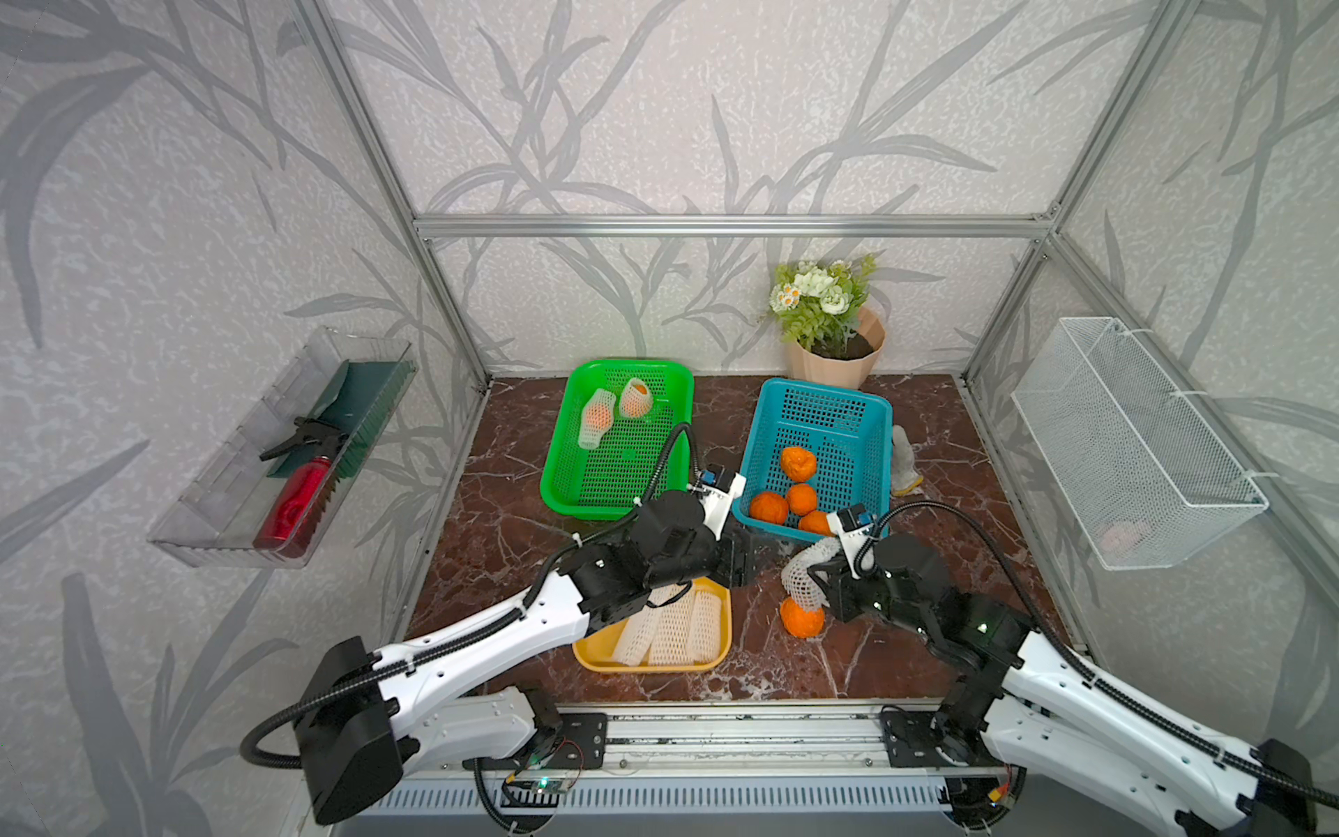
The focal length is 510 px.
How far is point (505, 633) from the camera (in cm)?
47.1
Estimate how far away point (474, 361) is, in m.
1.192
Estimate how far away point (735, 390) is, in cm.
120.6
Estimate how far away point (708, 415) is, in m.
1.156
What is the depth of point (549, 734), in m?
0.660
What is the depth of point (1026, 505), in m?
1.059
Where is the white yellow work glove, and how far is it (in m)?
(907, 478), 1.040 m
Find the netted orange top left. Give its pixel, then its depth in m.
(598, 411), 1.069 m
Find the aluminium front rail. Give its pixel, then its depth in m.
(637, 741), 0.761 m
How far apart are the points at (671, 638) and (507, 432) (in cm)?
58.8
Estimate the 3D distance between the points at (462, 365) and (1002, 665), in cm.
116.0
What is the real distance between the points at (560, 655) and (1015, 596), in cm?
66.2
